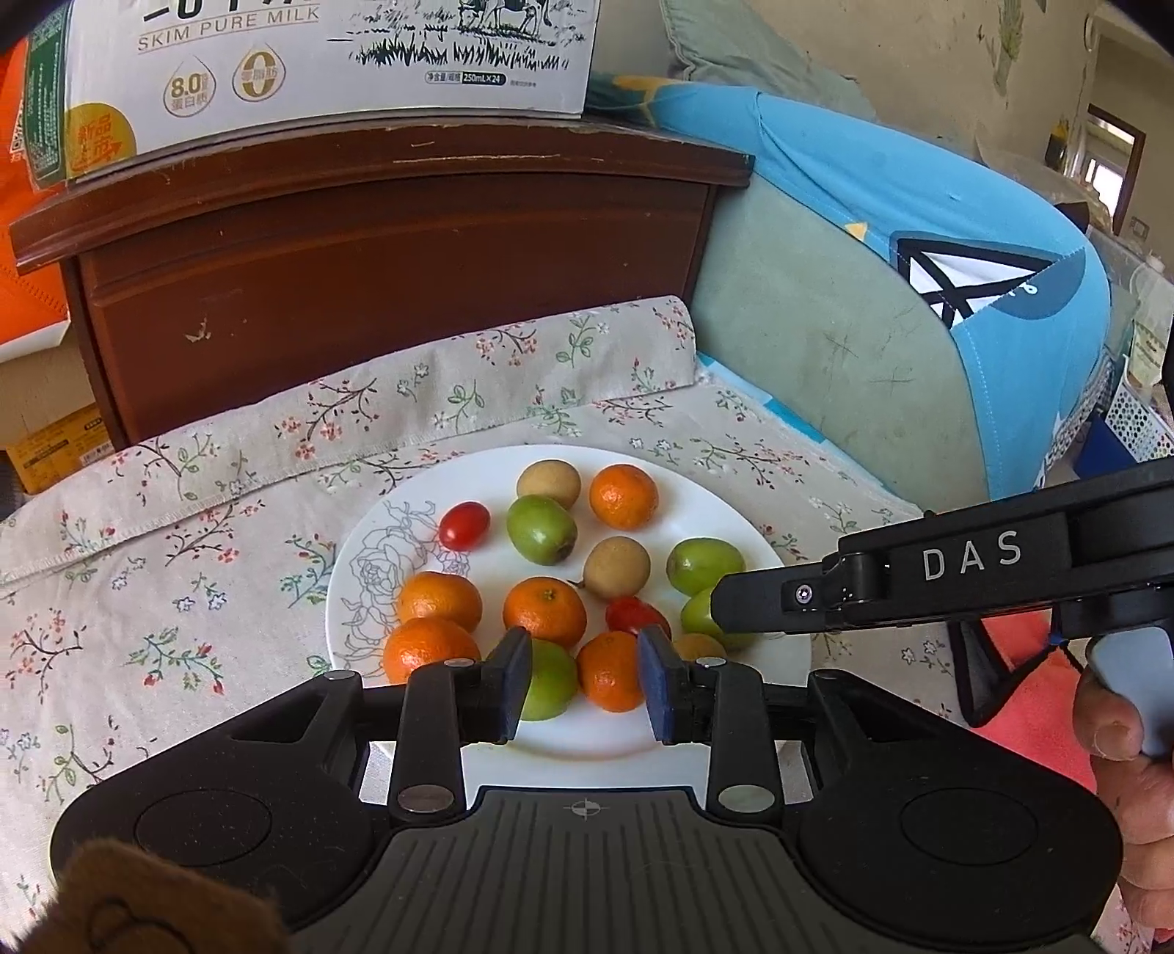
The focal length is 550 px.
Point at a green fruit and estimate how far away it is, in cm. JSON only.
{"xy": [551, 682], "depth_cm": 17.3}
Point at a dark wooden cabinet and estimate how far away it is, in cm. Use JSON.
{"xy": [396, 265], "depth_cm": 27.6}
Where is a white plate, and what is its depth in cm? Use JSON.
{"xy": [704, 505], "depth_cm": 27.9}
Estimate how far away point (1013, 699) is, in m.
0.198
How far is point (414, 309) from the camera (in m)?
0.301
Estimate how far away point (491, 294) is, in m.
0.326
